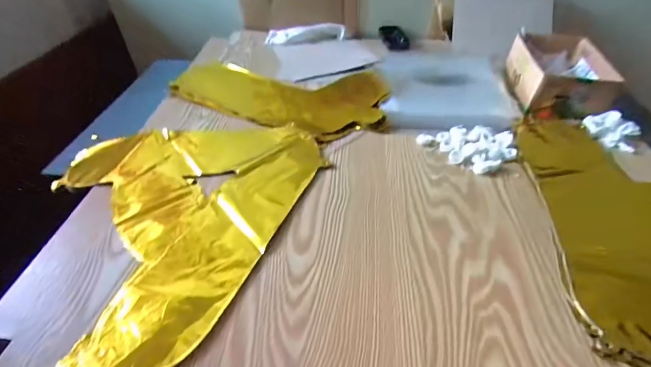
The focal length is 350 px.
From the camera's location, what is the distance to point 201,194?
1.582 ft

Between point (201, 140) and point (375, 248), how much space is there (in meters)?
0.337

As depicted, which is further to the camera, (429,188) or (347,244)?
(429,188)

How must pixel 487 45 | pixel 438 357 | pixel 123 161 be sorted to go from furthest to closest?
pixel 487 45, pixel 123 161, pixel 438 357

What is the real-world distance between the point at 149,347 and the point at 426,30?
32.92 inches

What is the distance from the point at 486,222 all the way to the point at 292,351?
0.895ft

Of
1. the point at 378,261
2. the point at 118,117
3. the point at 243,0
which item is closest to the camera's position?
the point at 378,261

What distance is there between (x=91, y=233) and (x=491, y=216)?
0.488 metres

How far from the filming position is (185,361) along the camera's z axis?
0.318 meters

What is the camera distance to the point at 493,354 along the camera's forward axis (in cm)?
32.0

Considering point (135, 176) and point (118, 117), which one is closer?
point (135, 176)

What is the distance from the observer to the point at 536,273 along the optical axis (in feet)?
1.249

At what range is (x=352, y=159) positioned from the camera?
53.3 centimetres

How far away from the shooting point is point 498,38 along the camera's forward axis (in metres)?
0.792

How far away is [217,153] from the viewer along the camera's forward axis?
0.545 metres

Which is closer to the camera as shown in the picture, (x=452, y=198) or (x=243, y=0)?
(x=452, y=198)

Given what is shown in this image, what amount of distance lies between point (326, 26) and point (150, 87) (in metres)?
0.436

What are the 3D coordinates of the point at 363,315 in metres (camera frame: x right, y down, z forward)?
(0.037, 0.130, 0.350)

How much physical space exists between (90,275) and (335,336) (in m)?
0.277

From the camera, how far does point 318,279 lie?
38.3 cm

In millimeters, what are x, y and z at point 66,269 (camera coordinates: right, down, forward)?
(-289, 96, 395)

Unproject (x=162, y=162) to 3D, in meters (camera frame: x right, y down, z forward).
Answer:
(-0.244, -0.032, 0.531)

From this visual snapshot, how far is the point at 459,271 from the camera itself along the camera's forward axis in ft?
1.266
